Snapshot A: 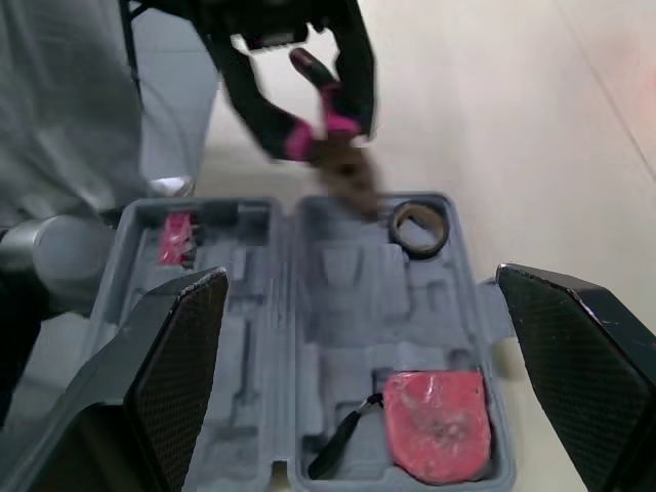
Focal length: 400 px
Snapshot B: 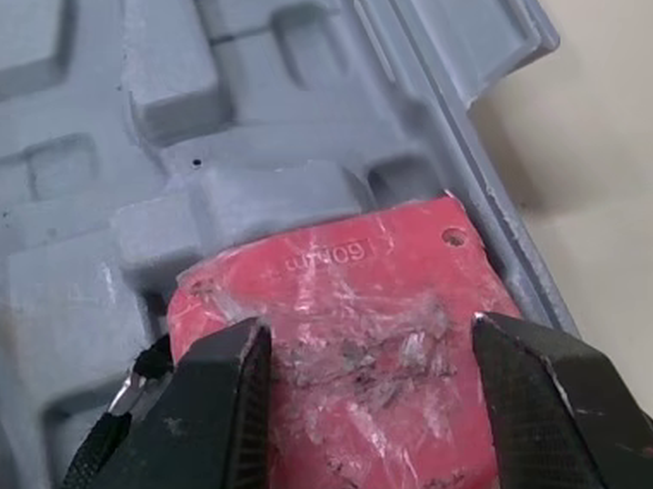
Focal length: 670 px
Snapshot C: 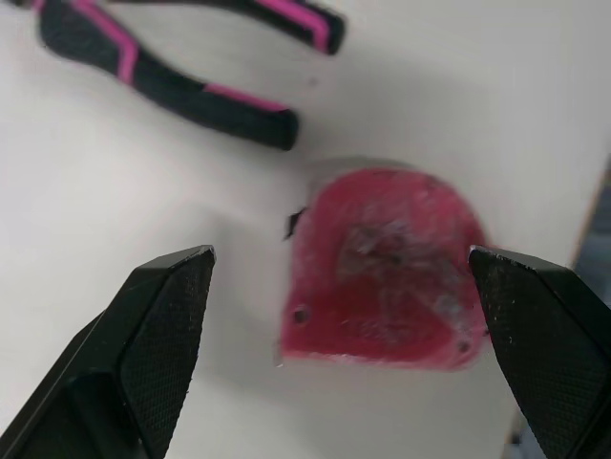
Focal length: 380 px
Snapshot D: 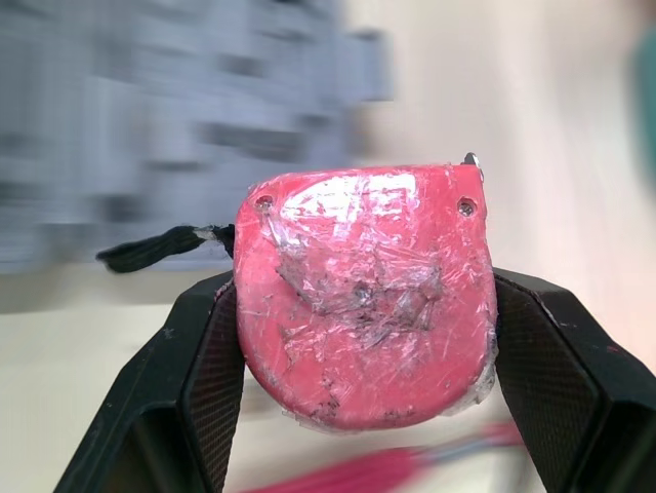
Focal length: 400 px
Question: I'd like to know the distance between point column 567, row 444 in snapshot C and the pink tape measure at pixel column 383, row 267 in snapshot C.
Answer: Roughly 51 mm

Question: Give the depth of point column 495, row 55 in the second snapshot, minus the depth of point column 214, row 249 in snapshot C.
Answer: 22 mm

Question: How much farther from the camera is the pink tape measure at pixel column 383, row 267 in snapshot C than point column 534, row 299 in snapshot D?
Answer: 22 mm

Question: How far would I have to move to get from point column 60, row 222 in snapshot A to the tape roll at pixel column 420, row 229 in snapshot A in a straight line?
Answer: Roughly 319 mm

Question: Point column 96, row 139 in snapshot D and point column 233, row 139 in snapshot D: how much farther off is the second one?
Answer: Roughly 27 mm

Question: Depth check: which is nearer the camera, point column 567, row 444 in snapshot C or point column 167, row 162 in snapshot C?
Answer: Point column 567, row 444 in snapshot C

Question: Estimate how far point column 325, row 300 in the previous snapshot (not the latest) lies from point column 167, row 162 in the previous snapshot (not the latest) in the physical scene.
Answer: Roughly 69 mm

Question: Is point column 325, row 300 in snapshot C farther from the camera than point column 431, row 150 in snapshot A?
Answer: No

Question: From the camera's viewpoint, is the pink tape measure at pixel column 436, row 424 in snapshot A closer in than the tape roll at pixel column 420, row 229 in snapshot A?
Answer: Yes

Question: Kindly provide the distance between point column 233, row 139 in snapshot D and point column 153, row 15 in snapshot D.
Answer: Roughly 71 mm

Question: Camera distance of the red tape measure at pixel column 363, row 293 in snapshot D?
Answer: Roughly 82 mm

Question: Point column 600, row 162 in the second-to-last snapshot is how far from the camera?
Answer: Roughly 124 mm

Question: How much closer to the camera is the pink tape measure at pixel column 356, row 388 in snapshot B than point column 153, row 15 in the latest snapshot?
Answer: 90 mm

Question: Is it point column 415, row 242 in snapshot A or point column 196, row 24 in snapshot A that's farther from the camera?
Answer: Point column 415, row 242 in snapshot A

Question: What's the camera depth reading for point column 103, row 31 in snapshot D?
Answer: Roughly 179 mm

